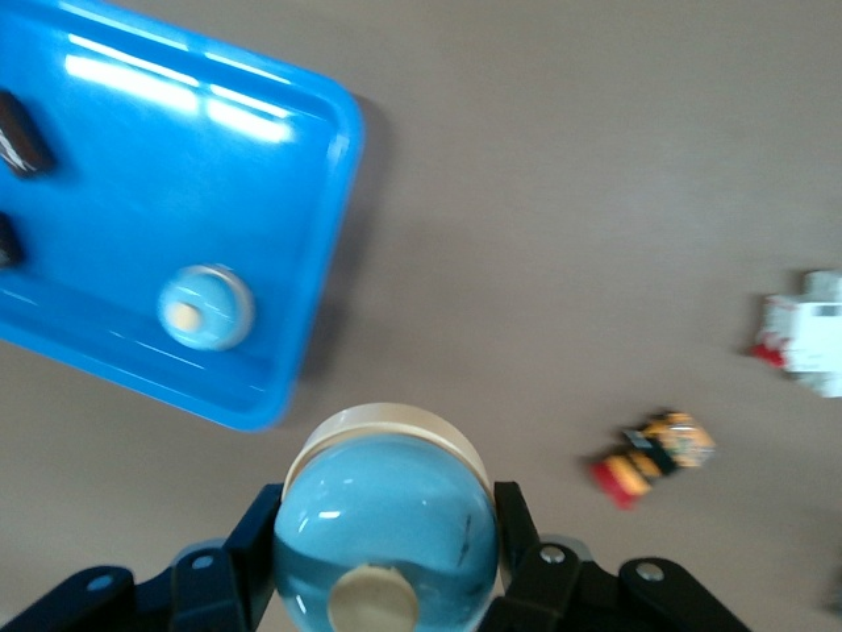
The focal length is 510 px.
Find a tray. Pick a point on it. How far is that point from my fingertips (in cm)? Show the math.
Where the fingertips would meet: pixel (390, 503), depth ≈ 16.4 cm
Tray: pixel (203, 150), depth ≈ 37.9 cm
Ahead = object depth − fingertip depth = 37.9 − 16.4 = 21.5 cm
Right of the fingertips ≈ -15.4 cm
Down from the fingertips ≈ -18.5 cm
Straight-line distance = √(ahead² + right² + down²) = √(21.5² + (-15.4)² + (-18.5)²) = 32.3 cm
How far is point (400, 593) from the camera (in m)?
0.109
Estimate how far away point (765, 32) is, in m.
0.315
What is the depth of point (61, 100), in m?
0.388
